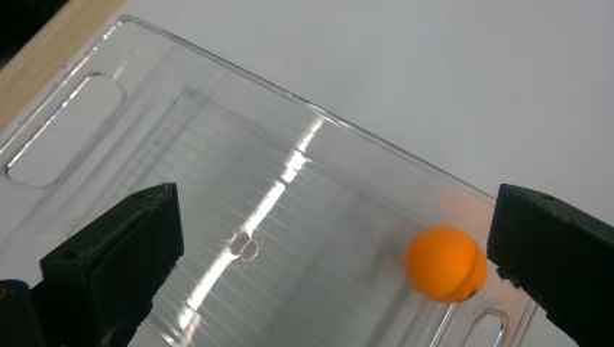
- the orange ball real width (inches): 1.6
